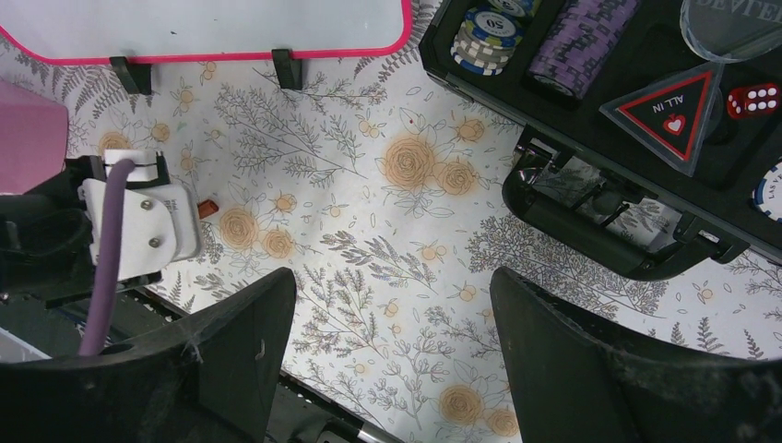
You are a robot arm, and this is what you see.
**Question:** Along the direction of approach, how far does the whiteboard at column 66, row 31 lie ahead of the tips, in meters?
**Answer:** 0.249 meters along the approach axis.

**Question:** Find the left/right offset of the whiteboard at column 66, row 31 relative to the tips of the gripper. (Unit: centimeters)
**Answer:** 26.9 centimeters left to line up with the whiteboard at column 66, row 31.

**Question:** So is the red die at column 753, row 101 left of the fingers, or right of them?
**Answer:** I'm going with right.

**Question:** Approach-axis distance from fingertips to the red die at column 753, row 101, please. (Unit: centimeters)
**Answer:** 12.1 centimeters more.

